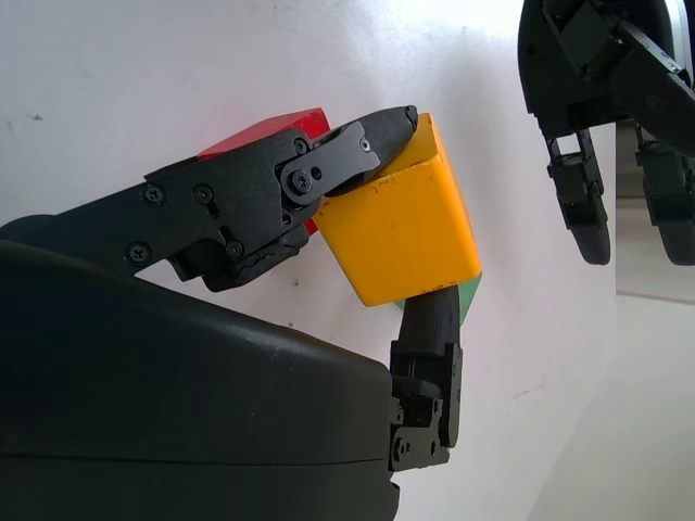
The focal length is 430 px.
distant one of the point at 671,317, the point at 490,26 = point at 671,317
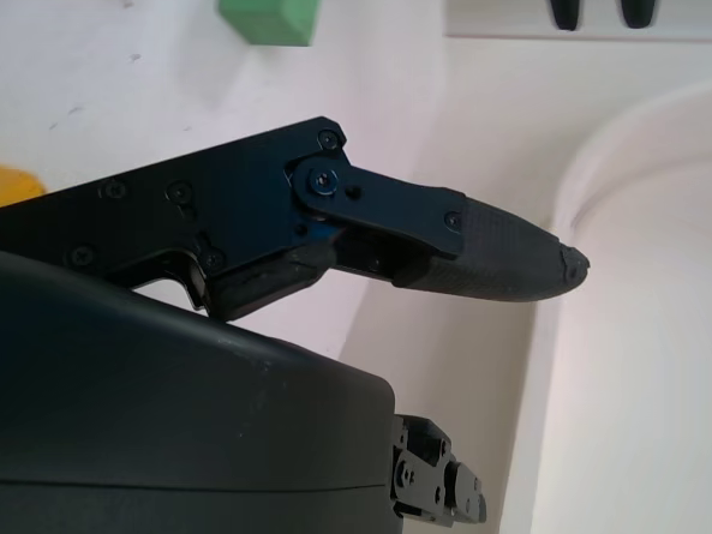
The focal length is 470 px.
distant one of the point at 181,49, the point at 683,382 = point at 683,382
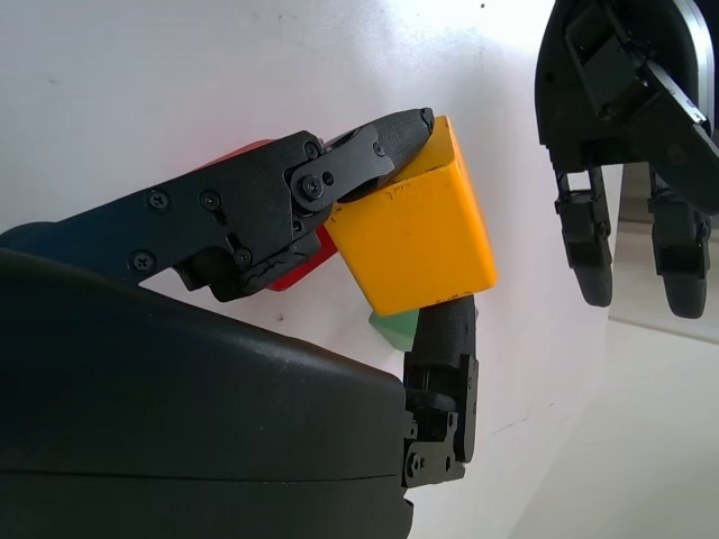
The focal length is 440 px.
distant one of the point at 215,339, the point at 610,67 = point at 610,67
